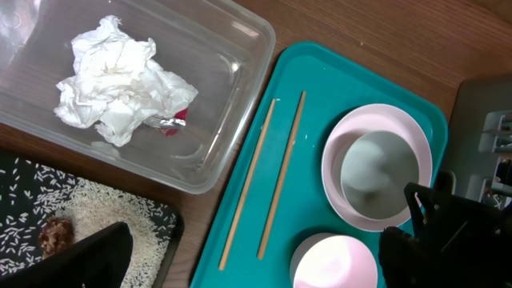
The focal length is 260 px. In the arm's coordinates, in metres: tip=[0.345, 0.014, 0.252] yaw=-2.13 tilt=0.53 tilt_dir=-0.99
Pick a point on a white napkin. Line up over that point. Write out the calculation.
White napkin: at (122, 90)
Going straight down, the gripper lands at: (212, 176)
Offset right in the picture ≈ -0.096 m
Offset up in the picture ≈ 0.092 m
Picture right, in the arm's axes = (cos(yaw), sin(yaw)) = (cos(-2.13), sin(-2.13)) = (-0.531, -0.848)
Picture up, in the arm's axes = (-sin(yaw), cos(yaw)) = (0.848, -0.531)
Move = offset right × picture right + offset up × picture up = -0.096 × (-0.531, -0.848) + 0.092 × (0.848, -0.531) = (0.129, 0.033) m
New position = tip + move = (0.345, 0.014) + (0.129, 0.033) = (0.474, 0.047) m
Length of the move = √(0.129² + 0.033²) = 0.133 m
Lined up to begin with (within 0.02 m)? 0.133 ≥ 0.02, so no
